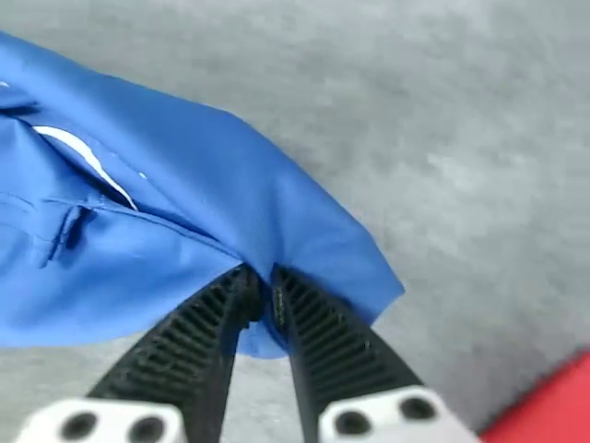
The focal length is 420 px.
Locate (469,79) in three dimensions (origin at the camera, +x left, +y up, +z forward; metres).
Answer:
(-0.085, 0.064, 0.199)

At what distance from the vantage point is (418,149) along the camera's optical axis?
21.1 centimetres

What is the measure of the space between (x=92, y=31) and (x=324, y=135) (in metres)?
0.12

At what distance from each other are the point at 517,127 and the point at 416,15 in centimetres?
7.4

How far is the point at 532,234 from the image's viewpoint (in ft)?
0.73

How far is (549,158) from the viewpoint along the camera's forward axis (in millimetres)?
211

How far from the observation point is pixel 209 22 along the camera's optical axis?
0.20 metres

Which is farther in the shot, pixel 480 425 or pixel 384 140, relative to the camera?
pixel 480 425

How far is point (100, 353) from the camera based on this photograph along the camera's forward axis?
0.27 m

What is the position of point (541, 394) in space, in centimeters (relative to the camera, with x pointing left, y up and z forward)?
(-15.1, -10.7, 25.0)

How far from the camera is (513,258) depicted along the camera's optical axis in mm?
229

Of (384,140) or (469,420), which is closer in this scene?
(384,140)

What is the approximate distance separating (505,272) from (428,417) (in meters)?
0.18

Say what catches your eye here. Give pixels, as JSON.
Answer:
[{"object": "blue shirt", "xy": [138, 231]}]

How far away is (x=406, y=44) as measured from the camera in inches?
7.69

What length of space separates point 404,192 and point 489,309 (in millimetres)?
88

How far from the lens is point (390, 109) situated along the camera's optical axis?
20.5 centimetres

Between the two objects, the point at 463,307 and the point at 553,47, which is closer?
the point at 553,47
